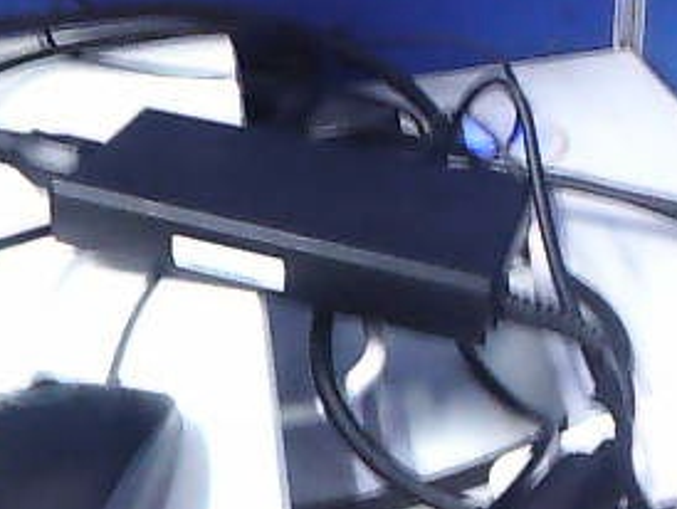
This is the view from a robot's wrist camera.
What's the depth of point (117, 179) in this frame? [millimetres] 318 millimetres.
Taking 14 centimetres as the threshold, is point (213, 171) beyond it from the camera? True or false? True.
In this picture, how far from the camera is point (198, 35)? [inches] 19.9 inches.
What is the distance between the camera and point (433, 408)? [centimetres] 34.7 centimetres.
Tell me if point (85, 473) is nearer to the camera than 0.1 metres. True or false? False.
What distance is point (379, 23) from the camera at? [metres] 0.573 metres.
